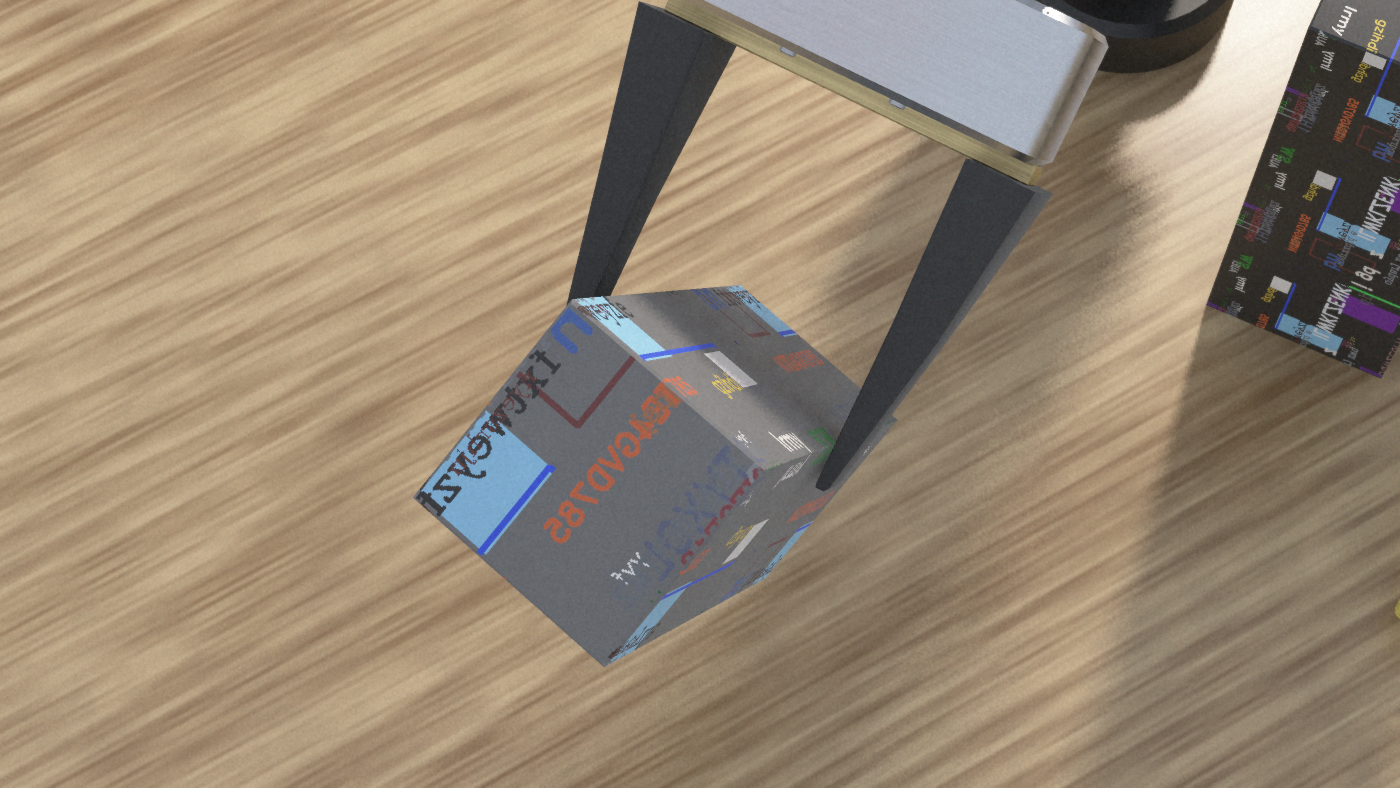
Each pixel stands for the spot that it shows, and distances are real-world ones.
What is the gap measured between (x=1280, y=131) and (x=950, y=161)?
0.18 m

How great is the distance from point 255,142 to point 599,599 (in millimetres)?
445

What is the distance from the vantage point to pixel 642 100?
841 mm

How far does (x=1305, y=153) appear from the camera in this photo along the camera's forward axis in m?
1.00

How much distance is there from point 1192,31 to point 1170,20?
0.01 metres

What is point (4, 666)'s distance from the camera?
42.29 inches

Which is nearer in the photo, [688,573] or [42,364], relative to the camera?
[688,573]

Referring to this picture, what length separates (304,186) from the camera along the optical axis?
3.770ft

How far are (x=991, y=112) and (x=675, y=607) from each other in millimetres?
159

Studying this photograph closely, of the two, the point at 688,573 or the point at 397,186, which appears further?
the point at 397,186

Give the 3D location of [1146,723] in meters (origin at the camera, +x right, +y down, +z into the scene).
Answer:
(0.159, 0.118, 1.065)

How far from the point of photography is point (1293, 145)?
100.0cm

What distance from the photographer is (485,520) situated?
770 mm

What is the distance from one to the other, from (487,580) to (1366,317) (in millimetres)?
333

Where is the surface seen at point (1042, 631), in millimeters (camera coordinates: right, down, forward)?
(124, 86, 1078)

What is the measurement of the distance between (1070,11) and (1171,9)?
0.126 feet

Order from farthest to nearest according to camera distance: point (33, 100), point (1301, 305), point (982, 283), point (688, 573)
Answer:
point (33, 100)
point (1301, 305)
point (982, 283)
point (688, 573)

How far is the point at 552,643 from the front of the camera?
1.08 metres

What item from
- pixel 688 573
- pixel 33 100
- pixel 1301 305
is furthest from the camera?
pixel 33 100

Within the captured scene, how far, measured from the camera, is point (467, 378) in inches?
44.00

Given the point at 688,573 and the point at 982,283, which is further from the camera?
the point at 982,283

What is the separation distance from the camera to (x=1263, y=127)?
115.8 cm

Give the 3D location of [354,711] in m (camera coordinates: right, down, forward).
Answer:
(-0.124, 0.114, 1.067)
